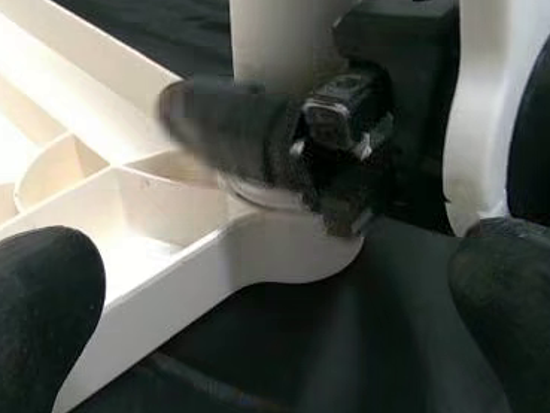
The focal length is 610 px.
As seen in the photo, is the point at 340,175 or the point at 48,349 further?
the point at 340,175

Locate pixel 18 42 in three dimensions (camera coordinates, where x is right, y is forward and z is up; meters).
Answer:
(-0.120, 0.273, 0.077)

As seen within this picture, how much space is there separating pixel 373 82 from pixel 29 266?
0.070 metres

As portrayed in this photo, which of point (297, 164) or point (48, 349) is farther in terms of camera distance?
point (297, 164)

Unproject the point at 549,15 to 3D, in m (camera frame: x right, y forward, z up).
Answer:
(0.044, 0.102, 0.031)

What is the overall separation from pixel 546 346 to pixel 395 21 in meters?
0.064

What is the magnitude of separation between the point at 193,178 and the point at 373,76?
81mm

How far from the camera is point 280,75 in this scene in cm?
15.0

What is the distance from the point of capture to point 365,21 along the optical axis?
0.384 ft

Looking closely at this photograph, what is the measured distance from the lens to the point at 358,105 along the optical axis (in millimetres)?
112

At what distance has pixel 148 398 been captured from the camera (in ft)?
0.524

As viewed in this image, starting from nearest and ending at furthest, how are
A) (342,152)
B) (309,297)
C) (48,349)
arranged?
1. (48,349)
2. (342,152)
3. (309,297)

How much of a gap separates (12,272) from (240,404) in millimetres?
100

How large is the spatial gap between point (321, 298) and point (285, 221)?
0.032 metres

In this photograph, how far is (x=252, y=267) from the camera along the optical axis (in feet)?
0.580

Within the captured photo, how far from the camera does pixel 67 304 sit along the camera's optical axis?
7.8 cm

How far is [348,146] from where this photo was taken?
117 mm

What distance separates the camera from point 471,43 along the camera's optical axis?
0.330ft

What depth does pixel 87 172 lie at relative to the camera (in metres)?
0.196

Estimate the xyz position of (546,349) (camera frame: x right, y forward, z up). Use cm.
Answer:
(3.2, 7.5, -1.7)

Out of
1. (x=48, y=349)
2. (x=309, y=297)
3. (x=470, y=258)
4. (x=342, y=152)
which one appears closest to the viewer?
(x=48, y=349)

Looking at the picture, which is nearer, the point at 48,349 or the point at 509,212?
the point at 48,349

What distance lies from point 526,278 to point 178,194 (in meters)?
0.112
